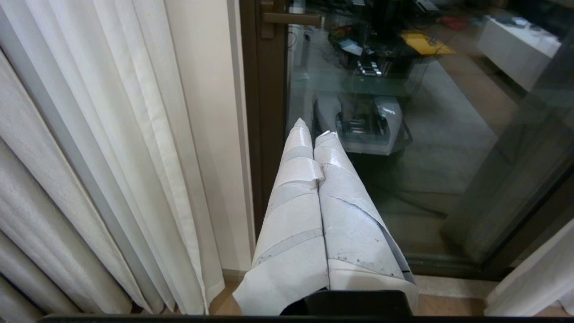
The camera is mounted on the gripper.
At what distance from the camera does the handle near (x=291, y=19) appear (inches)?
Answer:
Approx. 22.3in.
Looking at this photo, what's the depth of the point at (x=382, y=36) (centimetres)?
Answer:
Approx. 64.5cm.
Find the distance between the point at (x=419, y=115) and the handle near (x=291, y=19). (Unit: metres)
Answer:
Approx. 0.435m.
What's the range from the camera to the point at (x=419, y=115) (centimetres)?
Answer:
Approx. 78.0cm.
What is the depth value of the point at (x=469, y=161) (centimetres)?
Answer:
Approx. 87.6cm.
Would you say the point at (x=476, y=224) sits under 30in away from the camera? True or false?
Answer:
False.
